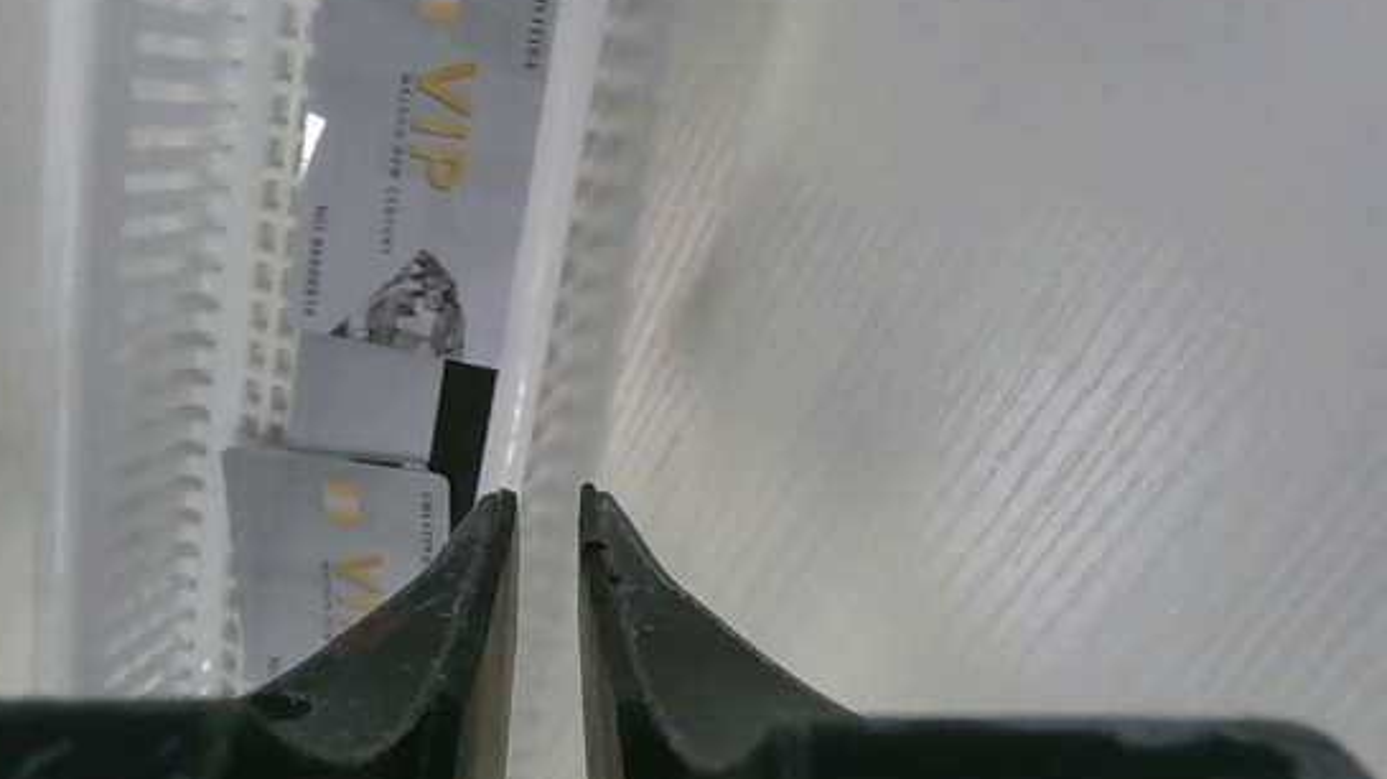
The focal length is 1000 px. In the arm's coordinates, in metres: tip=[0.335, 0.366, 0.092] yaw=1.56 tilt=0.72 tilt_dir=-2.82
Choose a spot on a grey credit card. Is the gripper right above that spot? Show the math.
Grey credit card: pixel (332, 533)
Spot straight below the gripper: (642, 405)
Error right in the picture ≈ -0.074 m
Error up in the picture ≈ -0.036 m
Picture right, in the arm's axes = (cos(yaw), sin(yaw)) = (cos(1.56), sin(1.56)) = (0.011, 1.000)
Picture up, in the arm's axes = (-sin(yaw), cos(yaw)) = (-1.000, 0.011)
Move = error right · picture right + error up · picture up = -0.074 · (0.011, 1.000) + (-0.036) · (-1.000, 0.011) = (0.035, -0.074) m
New position = tip + move = (0.335, 0.366) + (0.035, -0.074) = (0.370, 0.292) m
Length of the move = √(0.035² + (-0.074)²) = 0.082 m
Lined up (within 0.02 m)? 0.082 ≥ 0.02, so no
